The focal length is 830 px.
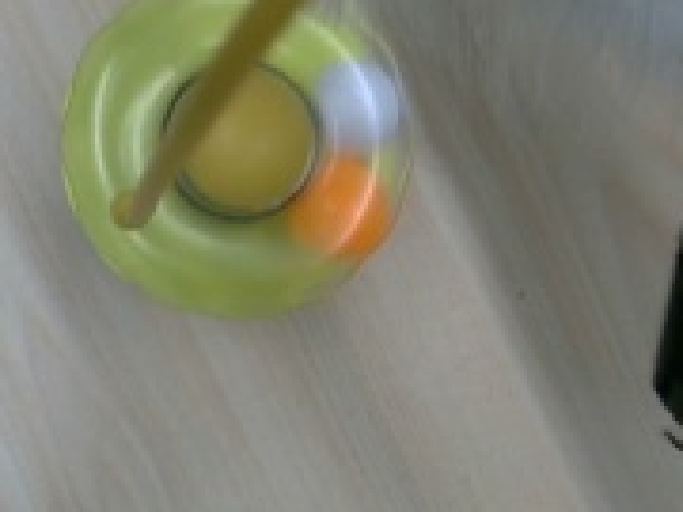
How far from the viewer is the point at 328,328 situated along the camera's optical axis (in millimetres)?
256

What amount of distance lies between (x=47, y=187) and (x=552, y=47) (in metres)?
0.160

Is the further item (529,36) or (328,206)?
(529,36)

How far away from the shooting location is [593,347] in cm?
27.3

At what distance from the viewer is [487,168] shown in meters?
0.262

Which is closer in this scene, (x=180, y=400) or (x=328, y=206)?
(x=328, y=206)

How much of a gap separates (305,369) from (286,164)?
82 millimetres

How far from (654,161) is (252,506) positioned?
0.163 meters

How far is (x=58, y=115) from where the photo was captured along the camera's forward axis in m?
0.235

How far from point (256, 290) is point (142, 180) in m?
0.040

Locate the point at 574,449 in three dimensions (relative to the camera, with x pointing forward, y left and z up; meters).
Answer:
(0.275, -0.069, -0.059)

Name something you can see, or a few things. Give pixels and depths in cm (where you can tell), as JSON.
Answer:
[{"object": "ring toy", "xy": [191, 271]}, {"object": "orange ball", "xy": [335, 206], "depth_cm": 20.1}]

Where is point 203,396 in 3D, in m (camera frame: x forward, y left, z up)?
(0.251, 0.043, -0.042)

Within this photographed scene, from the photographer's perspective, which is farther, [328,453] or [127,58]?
[328,453]

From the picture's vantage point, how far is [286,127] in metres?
0.195

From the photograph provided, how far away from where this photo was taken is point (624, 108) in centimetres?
26.9

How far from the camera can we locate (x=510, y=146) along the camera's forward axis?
263 millimetres

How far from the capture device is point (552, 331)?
0.886ft
